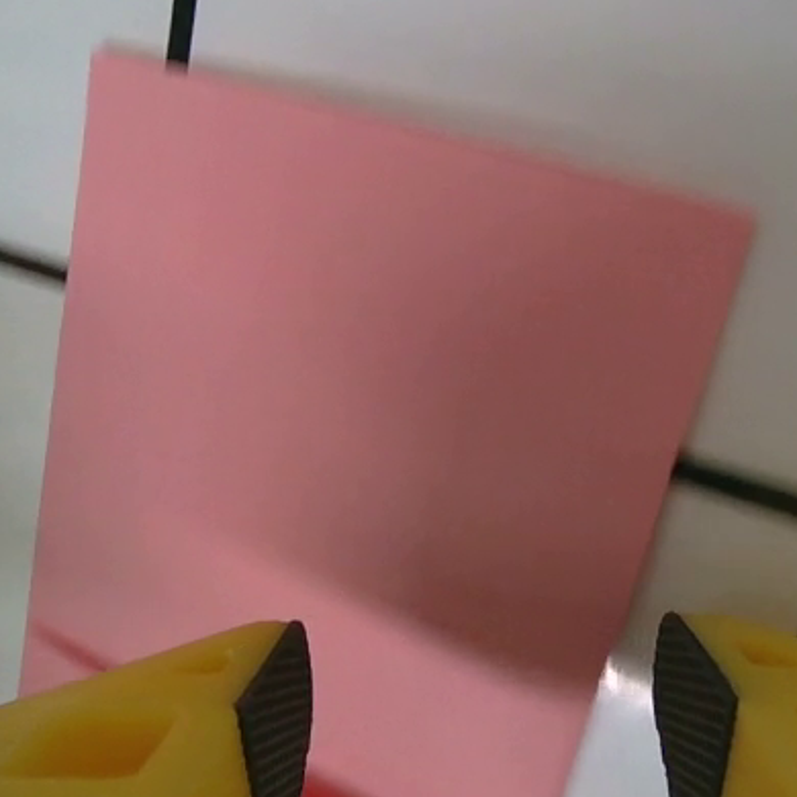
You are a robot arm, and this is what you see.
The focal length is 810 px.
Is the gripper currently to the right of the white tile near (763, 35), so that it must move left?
Nope.
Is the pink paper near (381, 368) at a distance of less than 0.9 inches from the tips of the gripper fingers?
Nope.
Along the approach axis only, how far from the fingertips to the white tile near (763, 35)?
2.5 centimeters more.
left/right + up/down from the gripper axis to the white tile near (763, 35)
The gripper should go 3.0 centimeters to the right and 6.5 centimeters up.
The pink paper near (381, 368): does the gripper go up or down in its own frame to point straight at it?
Move the gripper up.
